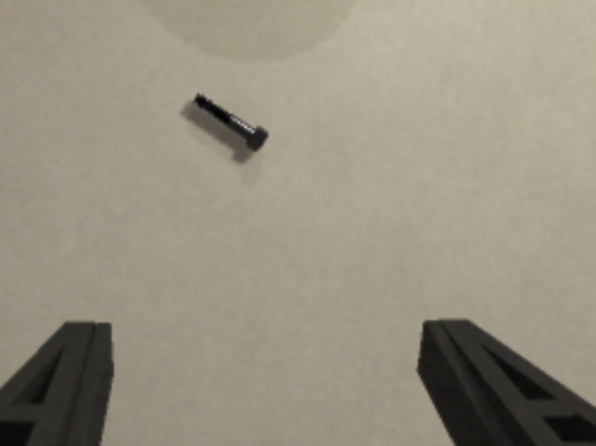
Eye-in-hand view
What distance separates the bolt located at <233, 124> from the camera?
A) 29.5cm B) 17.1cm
A

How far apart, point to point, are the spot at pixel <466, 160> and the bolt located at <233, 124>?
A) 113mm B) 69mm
A

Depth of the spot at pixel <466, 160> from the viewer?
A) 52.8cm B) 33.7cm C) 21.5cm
B

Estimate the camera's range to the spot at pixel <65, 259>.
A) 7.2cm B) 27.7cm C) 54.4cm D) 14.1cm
B

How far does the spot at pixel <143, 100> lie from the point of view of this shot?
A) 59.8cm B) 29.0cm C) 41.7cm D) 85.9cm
B

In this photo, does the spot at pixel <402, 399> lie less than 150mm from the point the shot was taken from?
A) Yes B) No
B

